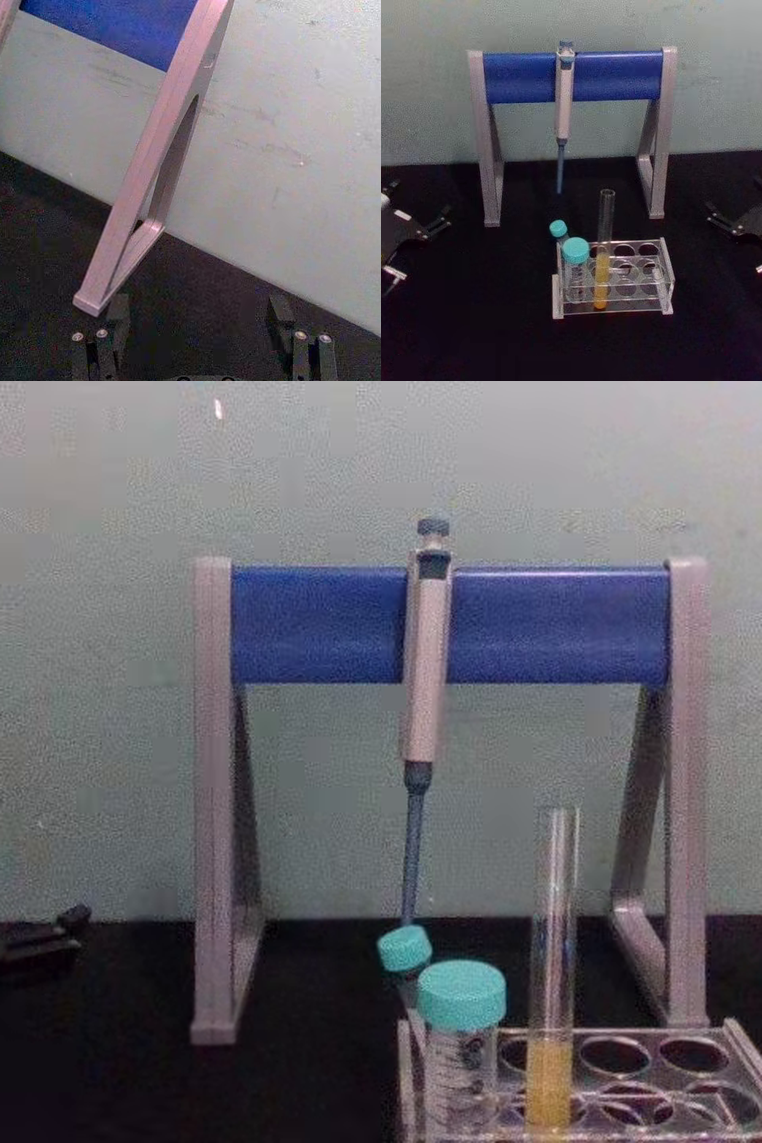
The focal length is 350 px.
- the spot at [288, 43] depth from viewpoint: 35 centimeters
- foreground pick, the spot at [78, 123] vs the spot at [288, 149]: the spot at [288, 149]
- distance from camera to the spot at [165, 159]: 37 centimeters
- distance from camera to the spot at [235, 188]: 42 centimeters
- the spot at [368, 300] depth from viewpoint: 42 centimeters
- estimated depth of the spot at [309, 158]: 38 centimeters
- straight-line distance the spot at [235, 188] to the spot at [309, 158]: 9 centimeters
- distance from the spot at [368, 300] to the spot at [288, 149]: 21 centimeters
